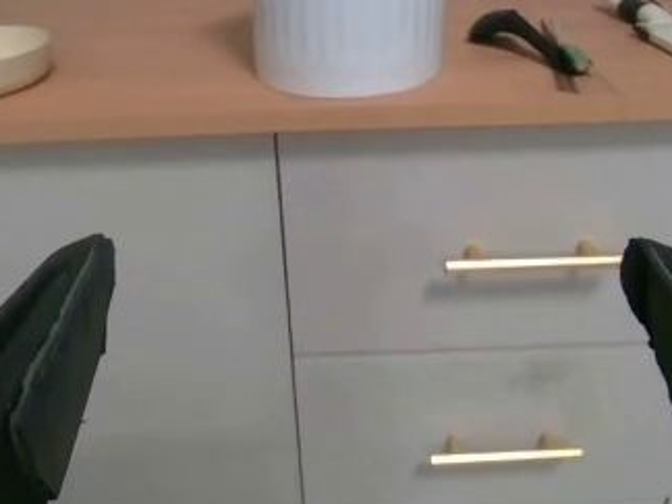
The range from the camera to point (65, 36) is 66.5 cm.
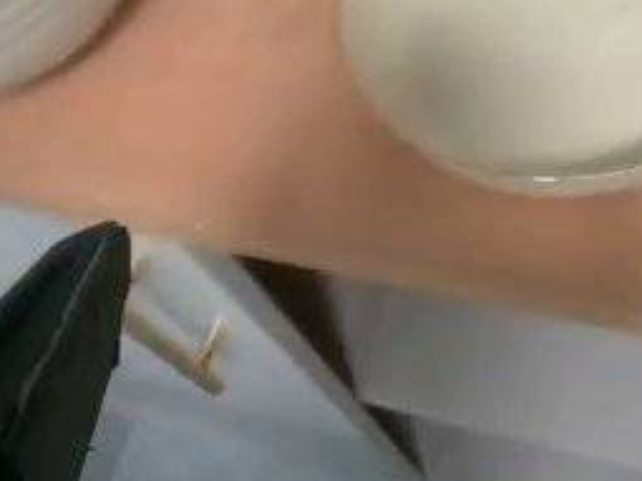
The range from the camera to point (524, 185) is 24.6 cm.
